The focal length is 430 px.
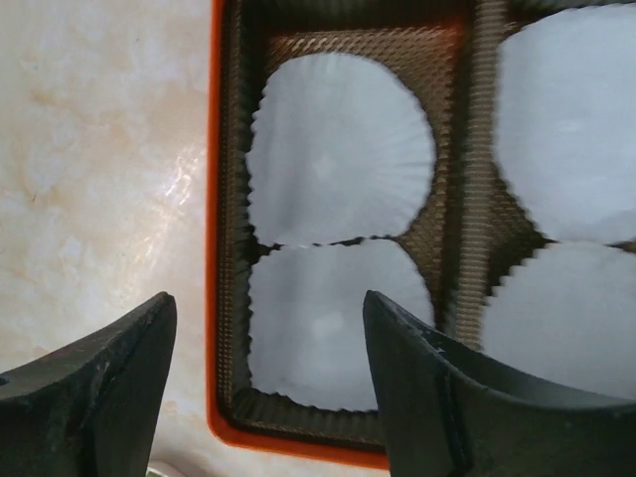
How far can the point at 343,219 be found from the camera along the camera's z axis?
0.737 ft

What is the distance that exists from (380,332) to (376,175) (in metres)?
0.111

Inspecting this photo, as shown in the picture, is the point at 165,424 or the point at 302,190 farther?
the point at 165,424

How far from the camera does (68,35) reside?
0.235 meters

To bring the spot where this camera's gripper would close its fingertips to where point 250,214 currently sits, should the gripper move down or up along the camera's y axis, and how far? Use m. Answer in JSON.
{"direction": "up", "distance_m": 0.034}

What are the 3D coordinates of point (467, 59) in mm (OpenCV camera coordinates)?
(69, -83, 205)

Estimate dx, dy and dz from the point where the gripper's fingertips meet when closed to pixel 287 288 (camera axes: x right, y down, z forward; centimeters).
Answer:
(0.0, 0.6, 8.3)

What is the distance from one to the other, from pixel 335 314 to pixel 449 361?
5.59 inches

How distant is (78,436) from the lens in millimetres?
70

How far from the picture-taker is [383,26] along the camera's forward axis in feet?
0.690

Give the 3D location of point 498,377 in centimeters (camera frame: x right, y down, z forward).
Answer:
(3.3, 2.6, 8.2)

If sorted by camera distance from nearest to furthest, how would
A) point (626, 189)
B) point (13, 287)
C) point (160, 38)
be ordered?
point (626, 189)
point (160, 38)
point (13, 287)

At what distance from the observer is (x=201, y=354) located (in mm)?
242

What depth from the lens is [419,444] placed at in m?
0.093

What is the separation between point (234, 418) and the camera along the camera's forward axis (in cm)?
21.0

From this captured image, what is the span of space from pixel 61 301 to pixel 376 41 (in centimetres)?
23.4

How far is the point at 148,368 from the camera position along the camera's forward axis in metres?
0.109

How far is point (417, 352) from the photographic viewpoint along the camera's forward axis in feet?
0.311

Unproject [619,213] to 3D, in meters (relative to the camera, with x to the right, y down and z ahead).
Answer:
(0.139, -0.012, 0.209)

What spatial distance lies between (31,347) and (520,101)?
31.2 centimetres

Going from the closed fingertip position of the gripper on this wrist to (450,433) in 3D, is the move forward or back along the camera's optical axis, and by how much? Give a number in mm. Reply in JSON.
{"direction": "back", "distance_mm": 71}

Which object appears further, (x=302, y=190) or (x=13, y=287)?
(x=13, y=287)

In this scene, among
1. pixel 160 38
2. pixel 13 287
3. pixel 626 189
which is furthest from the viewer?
pixel 13 287

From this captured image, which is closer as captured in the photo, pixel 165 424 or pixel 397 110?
pixel 397 110

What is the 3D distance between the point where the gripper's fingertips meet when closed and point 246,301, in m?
0.086

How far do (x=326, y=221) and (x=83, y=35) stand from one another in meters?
0.175

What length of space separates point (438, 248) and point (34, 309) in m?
0.244
